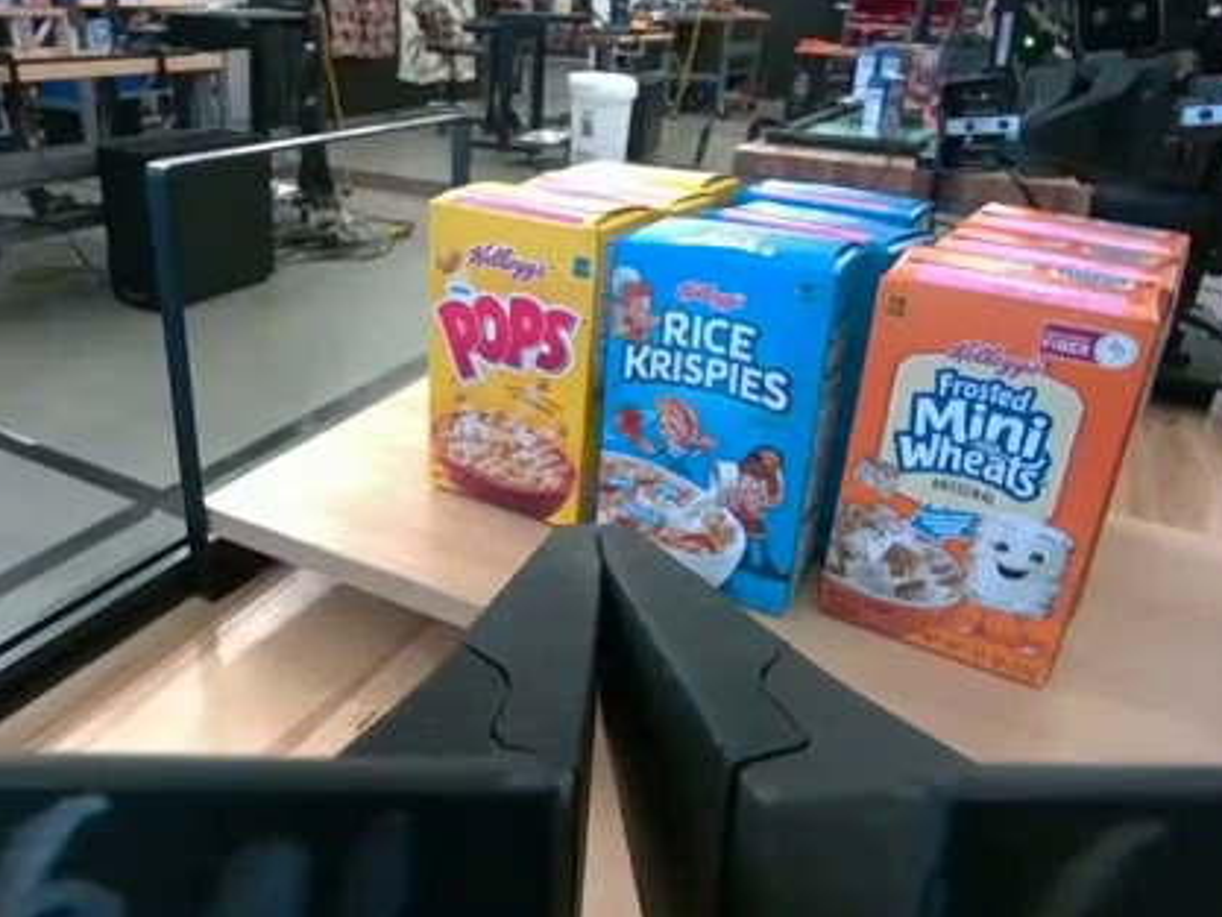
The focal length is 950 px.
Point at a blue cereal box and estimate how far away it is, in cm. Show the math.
Pixel: (731, 297)
Endpoints: (605, 392), (830, 430)
Span in pixels = √((830 - 605)² + (430 - 392)²) = 228 px
Physical span ≈ 7.4 cm
Distance from the camera = focal length × physical span / span in pixels = 950 × 7.4 / 228 = 30.8 cm
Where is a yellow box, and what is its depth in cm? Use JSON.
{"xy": [523, 238], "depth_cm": 33.6}
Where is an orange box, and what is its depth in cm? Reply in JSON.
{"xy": [1012, 358], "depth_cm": 26.3}
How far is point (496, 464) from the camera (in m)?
0.378
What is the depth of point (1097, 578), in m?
0.353
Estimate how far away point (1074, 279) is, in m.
0.270
